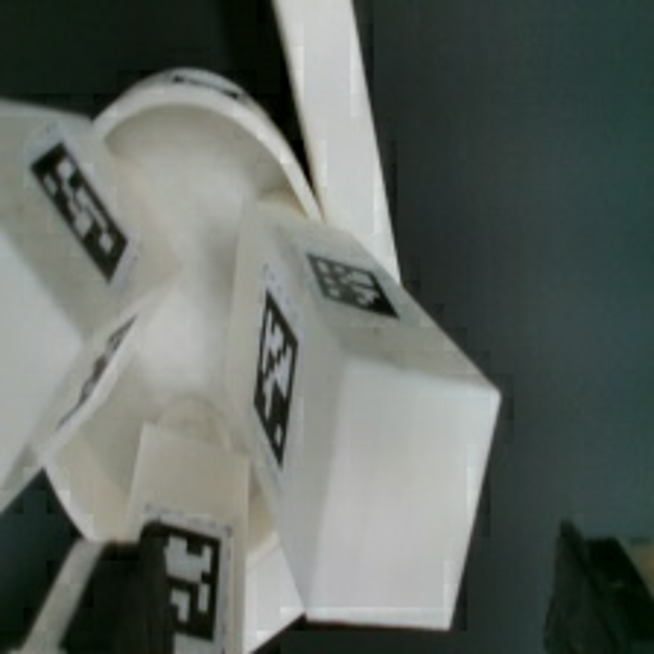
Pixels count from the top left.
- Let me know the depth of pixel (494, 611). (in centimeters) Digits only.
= 24.2
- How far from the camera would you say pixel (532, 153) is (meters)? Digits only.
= 0.192
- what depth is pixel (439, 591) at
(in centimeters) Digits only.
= 11.0
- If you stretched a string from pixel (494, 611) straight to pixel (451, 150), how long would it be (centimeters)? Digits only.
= 14.2
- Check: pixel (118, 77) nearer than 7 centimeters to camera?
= No
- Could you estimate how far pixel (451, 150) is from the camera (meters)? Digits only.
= 0.185
